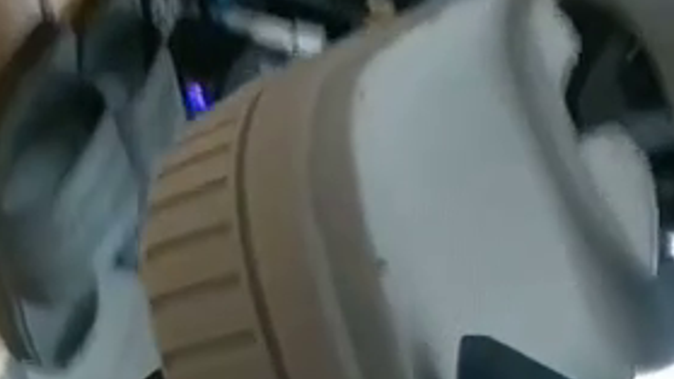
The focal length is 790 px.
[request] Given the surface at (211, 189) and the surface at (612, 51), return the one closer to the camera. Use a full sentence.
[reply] Comparing the surface at (211, 189) and the surface at (612, 51), the smaller distance from the camera belongs to the surface at (211, 189).
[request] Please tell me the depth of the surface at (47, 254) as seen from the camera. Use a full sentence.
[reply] Relative to the camera, the surface at (47, 254) sits at a depth of 42.4 cm.
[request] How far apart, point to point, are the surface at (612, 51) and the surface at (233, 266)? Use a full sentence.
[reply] A string stretched from the surface at (612, 51) to the surface at (233, 266) would measure 23.3 cm.
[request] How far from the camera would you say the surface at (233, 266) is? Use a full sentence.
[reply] From the lens, the surface at (233, 266) is about 9.2 cm away.
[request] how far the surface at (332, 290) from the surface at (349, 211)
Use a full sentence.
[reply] In the real scene, the surface at (332, 290) and the surface at (349, 211) are separated by 1.0 cm, point to point.
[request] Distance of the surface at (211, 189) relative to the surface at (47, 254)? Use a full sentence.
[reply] Measured in 3D, the distance from the surface at (47, 254) to the surface at (211, 189) is 35.9 cm.
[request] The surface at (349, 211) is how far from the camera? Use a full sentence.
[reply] The camera sees the surface at (349, 211) at a depth of 9.4 cm.
